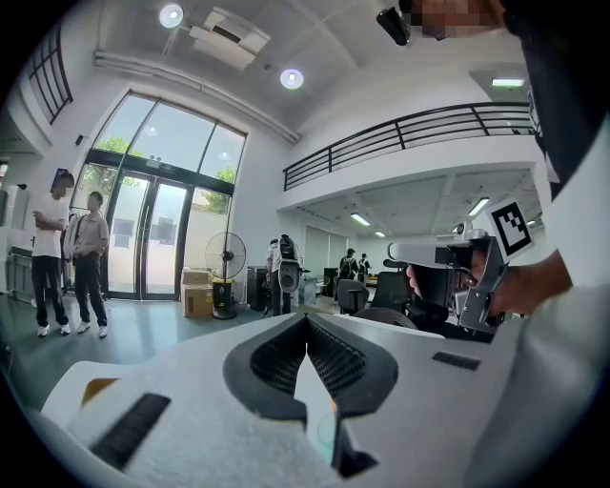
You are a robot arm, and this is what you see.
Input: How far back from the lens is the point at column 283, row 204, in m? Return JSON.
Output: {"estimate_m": 3.954}
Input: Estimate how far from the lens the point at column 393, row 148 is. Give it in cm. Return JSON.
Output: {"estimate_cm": 219.0}
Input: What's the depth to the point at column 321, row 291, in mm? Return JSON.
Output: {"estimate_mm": 5486}
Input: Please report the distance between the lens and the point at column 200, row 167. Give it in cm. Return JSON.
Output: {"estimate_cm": 275.6}
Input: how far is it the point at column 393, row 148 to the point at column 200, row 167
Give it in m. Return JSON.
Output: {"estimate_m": 4.199}
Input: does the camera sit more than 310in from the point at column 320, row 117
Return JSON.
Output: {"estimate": false}
